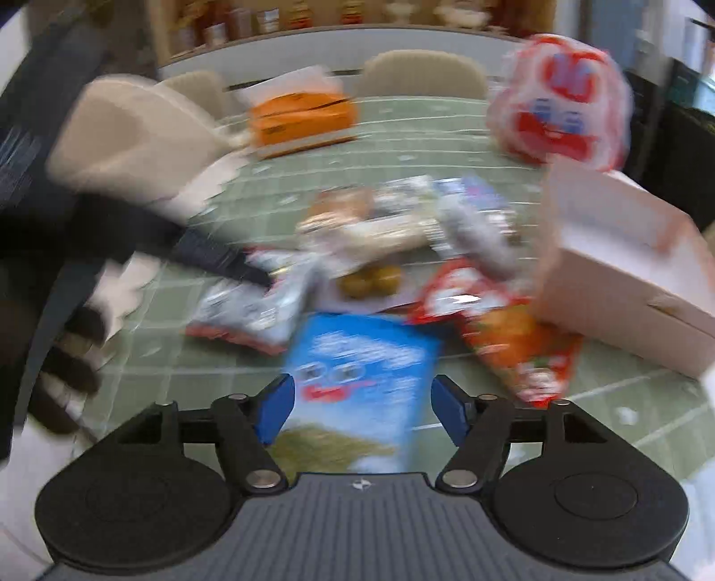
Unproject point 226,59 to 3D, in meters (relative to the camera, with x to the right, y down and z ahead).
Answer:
(-0.549, -0.986, 1.006)

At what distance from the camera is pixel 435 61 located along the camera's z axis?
73.5cm

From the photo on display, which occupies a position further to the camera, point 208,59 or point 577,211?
point 208,59

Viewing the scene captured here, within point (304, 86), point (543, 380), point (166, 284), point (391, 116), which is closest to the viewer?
point (543, 380)

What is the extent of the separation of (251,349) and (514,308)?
198mm

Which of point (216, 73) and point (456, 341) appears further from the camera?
point (216, 73)

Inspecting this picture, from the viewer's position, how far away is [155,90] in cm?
35.6

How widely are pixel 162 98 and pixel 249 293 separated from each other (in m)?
0.394

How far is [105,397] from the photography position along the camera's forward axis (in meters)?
0.198

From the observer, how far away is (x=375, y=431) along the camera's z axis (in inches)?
7.14

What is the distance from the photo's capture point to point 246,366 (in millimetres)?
221

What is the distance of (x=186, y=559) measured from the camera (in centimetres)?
3.1

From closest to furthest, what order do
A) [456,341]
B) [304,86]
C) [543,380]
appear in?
[543,380], [456,341], [304,86]

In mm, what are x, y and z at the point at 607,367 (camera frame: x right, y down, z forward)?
(190, 50, 202)

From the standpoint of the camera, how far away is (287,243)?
1.025 ft

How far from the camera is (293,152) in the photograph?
463mm

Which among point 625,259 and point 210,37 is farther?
point 210,37

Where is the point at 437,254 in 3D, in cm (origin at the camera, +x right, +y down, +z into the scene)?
(6.8, -4.2, 29.3)

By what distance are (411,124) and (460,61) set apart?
445mm

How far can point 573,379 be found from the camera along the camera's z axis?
0.199 metres

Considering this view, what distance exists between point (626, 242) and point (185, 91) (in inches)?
55.38

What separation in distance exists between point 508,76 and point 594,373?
1.411ft

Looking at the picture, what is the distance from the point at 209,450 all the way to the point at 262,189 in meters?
0.320
